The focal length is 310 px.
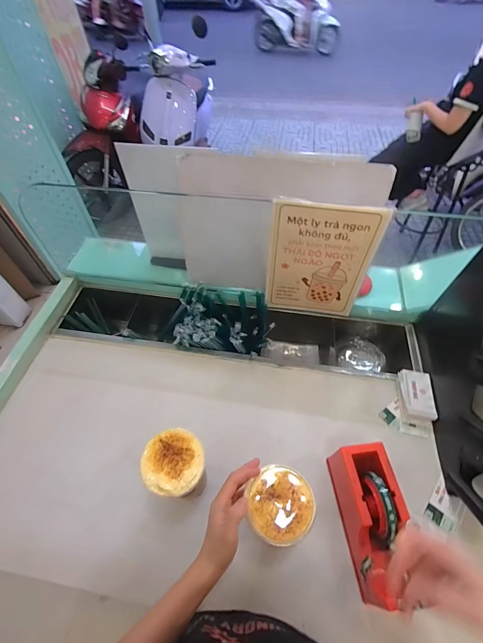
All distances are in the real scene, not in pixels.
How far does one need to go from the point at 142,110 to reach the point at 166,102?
217mm

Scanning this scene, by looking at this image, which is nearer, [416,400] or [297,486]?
[297,486]

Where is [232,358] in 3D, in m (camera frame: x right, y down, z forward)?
(-0.020, 0.086, 0.714)

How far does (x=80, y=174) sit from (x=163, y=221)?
2.149 meters

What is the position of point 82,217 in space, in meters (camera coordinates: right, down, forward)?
(-1.072, -0.704, 2.058)

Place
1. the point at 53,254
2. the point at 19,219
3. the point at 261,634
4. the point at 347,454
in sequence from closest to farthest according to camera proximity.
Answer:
the point at 261,634 < the point at 347,454 < the point at 19,219 < the point at 53,254

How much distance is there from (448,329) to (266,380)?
379mm

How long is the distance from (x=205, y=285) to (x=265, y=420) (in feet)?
1.119

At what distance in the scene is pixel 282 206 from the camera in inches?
21.81

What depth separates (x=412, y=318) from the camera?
2.385 ft

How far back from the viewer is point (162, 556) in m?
0.489

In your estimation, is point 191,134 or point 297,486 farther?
point 191,134

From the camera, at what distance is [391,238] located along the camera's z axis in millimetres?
2546

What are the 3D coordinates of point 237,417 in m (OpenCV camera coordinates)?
(-0.008, 0.198, 0.628)

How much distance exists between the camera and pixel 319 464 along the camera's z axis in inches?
22.21

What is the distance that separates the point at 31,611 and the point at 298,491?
1.363 metres

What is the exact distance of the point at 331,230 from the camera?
574 mm

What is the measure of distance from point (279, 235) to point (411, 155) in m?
1.853

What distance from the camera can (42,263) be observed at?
78.13 inches

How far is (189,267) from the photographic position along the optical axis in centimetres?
76.0

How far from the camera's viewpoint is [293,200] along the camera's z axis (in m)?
0.542

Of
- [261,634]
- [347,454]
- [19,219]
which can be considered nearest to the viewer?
[261,634]

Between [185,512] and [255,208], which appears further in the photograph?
[255,208]
